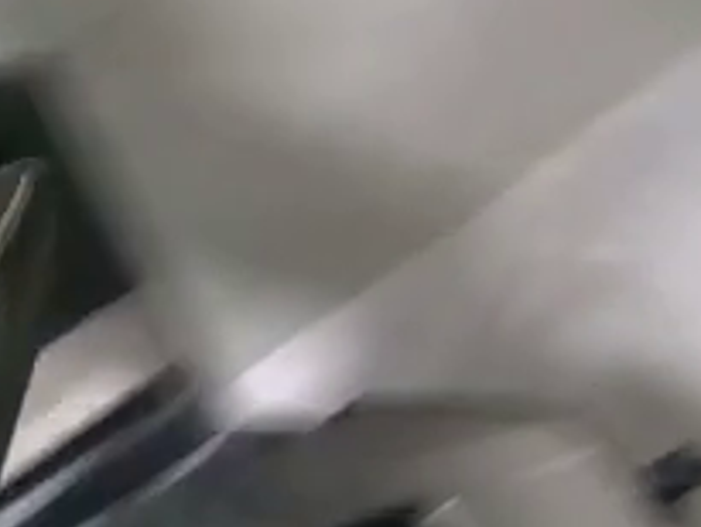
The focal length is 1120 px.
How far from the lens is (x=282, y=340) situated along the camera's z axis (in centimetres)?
103.7

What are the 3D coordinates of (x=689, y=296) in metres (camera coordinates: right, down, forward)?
(0.263, 0.025, 0.858)

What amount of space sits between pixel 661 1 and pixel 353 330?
396mm

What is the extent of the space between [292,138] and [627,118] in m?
0.294

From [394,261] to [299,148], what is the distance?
0.165 metres

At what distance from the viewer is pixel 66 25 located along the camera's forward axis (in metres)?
0.788

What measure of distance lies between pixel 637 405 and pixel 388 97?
319 millimetres

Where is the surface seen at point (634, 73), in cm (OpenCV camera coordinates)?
(25.6, -17.1, 98.8)

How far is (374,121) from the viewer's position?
93.6 centimetres

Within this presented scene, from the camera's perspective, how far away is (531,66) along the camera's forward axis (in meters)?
0.959

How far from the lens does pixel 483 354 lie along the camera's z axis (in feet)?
2.981

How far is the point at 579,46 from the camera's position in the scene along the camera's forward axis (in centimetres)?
96.5

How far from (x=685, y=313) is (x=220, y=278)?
0.392 meters

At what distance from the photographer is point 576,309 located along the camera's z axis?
0.892m

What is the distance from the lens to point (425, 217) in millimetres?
1021

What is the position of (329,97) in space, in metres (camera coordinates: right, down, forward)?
(-0.015, -0.135, 0.905)

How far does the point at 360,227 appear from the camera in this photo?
100.5 cm
